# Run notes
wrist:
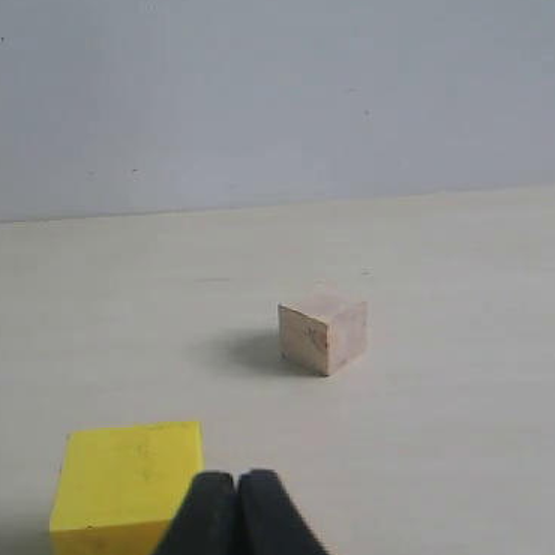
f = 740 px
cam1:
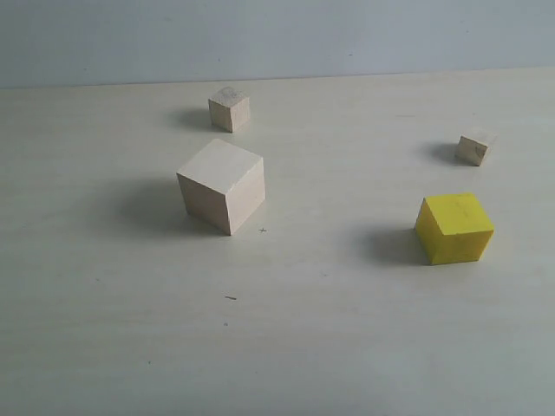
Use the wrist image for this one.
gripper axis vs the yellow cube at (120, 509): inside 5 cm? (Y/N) N
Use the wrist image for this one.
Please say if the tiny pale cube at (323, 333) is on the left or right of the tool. Right
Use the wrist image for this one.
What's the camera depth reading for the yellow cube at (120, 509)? 29.5 cm
